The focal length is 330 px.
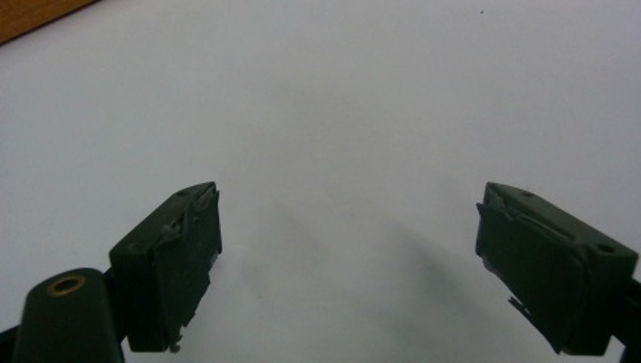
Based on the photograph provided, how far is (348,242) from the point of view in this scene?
121mm

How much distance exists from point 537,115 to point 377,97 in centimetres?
7.8

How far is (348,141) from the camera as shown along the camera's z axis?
142mm

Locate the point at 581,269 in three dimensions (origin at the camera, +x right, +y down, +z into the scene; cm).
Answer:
(4.9, 1.7, 6.1)

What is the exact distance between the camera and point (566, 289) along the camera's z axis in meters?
0.064

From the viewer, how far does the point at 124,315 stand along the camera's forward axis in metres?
0.064

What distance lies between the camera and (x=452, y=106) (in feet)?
0.508

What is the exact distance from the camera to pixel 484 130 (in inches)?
5.89

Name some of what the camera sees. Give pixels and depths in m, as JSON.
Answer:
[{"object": "board", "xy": [29, 15], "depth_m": 0.145}]

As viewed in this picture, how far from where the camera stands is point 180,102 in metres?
0.146

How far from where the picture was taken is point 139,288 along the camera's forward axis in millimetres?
63

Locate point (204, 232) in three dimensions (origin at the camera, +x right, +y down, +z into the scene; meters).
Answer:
(-0.030, 0.013, 0.084)

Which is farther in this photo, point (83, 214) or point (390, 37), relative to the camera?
point (390, 37)

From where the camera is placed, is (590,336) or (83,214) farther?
(83,214)

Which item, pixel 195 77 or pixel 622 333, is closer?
pixel 622 333

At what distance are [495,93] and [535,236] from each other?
113 mm

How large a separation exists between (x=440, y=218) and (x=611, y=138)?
0.099 meters

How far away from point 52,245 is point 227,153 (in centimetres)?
6.8
